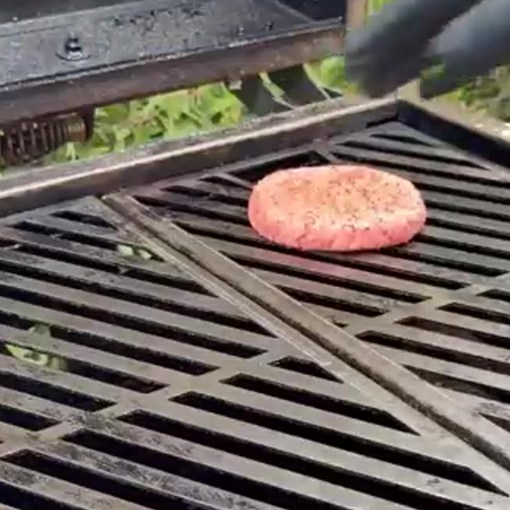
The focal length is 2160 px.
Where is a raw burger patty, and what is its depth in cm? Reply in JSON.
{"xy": [335, 209], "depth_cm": 146.0}
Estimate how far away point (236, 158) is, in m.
1.587
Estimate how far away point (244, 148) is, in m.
1.585
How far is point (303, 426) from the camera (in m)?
1.260
